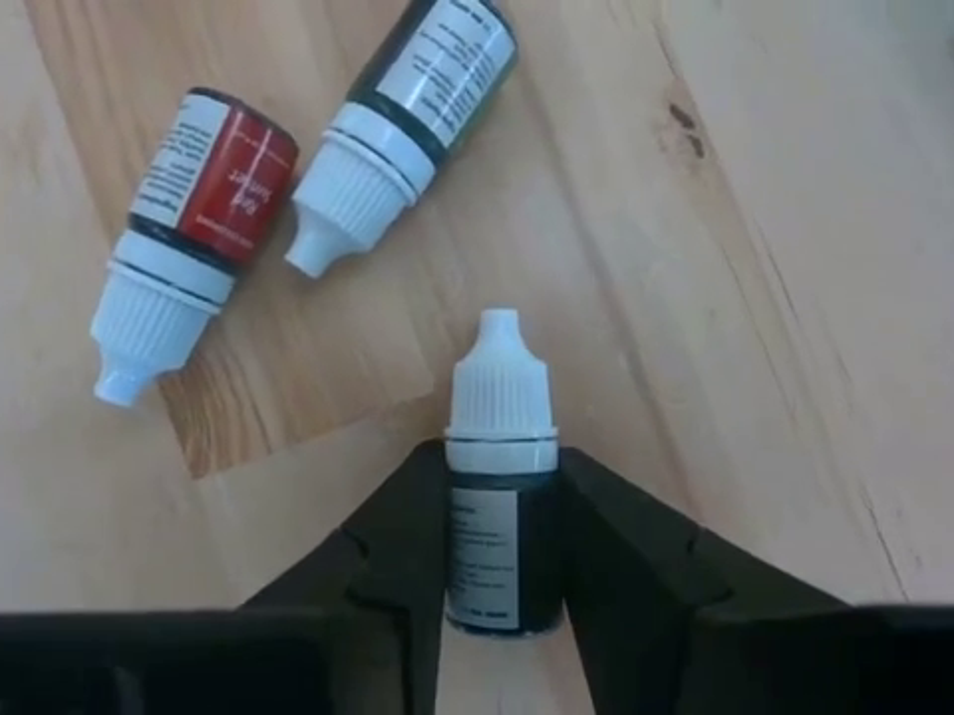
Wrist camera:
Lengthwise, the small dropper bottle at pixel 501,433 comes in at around 0.043 m.
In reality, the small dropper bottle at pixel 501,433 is 0.014 m wide.
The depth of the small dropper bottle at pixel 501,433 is 0.083 m.
